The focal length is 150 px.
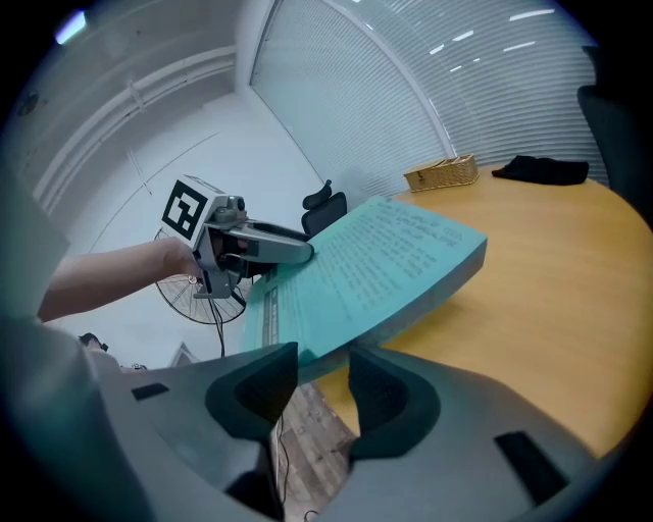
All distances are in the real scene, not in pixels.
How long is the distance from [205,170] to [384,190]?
1520 mm

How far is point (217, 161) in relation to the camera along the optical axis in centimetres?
105.6

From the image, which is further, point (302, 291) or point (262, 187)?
point (262, 187)

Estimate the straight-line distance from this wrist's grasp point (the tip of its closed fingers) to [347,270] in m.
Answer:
0.06

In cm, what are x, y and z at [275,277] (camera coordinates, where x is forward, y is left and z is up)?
(19.2, 6.6, -1.7)

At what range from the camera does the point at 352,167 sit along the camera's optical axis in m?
1.02

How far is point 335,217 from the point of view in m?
1.11

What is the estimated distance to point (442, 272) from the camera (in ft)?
0.28

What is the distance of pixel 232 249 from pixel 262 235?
43 mm

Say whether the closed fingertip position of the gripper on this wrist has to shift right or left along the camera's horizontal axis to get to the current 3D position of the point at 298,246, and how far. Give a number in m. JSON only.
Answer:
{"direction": "left", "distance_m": 0.025}

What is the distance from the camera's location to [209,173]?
3.463 ft

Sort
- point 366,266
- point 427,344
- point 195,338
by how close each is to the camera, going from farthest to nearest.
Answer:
1. point 195,338
2. point 427,344
3. point 366,266

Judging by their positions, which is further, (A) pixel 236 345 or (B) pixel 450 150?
(A) pixel 236 345

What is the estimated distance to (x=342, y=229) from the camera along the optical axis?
0.600ft

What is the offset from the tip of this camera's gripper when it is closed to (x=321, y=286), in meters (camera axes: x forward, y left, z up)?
(0.031, -0.002, 0.033)

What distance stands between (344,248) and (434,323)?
16.9cm

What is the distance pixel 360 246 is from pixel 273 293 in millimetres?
111

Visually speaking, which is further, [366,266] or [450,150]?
[450,150]

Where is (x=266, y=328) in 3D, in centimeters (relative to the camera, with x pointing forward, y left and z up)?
(14.2, 6.0, -6.4)

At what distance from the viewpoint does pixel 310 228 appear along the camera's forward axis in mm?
1307

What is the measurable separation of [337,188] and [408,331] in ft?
4.43

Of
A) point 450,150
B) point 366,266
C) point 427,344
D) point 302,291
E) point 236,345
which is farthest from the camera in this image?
point 236,345

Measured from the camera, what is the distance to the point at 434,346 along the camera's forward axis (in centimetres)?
16.2

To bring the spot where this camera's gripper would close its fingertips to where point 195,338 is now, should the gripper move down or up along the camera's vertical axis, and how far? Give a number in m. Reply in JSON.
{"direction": "down", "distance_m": 0.619}

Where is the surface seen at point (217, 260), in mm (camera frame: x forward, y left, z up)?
(152, 123, 5)

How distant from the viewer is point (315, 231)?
4.170 ft
